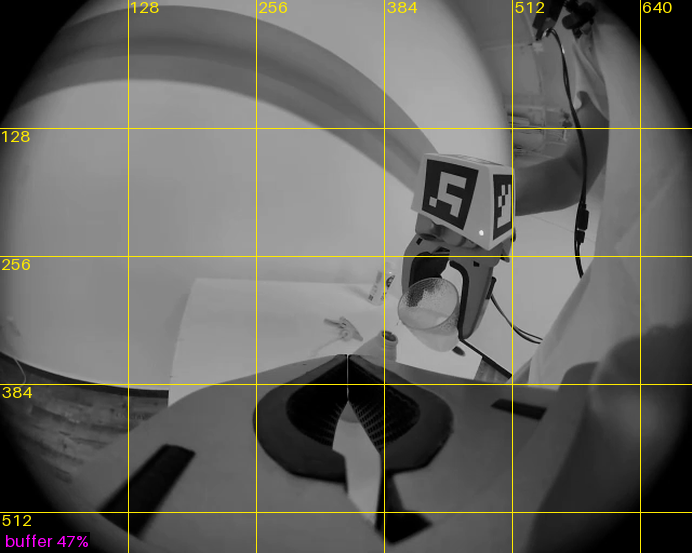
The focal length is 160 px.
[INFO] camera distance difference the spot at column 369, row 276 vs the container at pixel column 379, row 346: 70.0 cm
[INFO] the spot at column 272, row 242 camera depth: 53.6 cm
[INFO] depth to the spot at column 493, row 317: 179.3 cm
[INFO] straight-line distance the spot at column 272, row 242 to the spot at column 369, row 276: 54.1 cm
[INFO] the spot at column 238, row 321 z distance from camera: 32.0 cm
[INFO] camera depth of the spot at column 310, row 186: 53.2 cm
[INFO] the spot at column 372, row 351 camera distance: 19.6 cm
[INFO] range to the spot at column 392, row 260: 95.5 cm
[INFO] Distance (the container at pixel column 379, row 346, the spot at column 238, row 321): 31.3 cm
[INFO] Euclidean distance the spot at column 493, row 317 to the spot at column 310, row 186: 266.3 cm
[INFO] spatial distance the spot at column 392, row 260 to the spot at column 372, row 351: 81.6 cm
